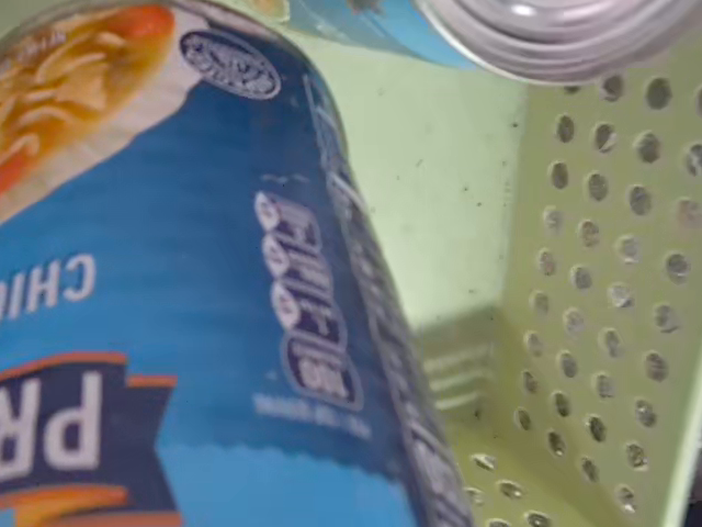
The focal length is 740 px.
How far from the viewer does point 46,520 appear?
0.06m

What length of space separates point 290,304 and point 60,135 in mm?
37

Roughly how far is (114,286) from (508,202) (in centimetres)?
23.6

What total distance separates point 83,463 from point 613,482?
0.24 m

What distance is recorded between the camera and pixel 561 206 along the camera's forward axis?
0.28m

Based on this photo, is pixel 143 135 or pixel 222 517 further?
pixel 143 135

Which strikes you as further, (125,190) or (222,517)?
(125,190)

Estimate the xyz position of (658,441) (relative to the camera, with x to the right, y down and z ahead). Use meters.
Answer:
(0.088, 0.051, 0.257)

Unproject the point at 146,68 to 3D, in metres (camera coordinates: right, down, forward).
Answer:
(-0.029, -0.026, 0.099)

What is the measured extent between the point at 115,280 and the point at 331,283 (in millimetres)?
27

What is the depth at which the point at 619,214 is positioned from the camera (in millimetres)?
257

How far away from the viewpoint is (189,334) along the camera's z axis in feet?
0.24

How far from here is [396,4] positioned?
145mm

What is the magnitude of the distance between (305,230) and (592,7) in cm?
8.7

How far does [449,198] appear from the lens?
286 mm

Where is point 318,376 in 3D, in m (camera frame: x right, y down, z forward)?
(-0.004, 0.011, 0.081)

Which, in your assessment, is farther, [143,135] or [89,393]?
[143,135]

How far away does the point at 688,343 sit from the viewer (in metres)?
0.24

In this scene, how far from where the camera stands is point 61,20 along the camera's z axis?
0.11 metres

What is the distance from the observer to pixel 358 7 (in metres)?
0.15
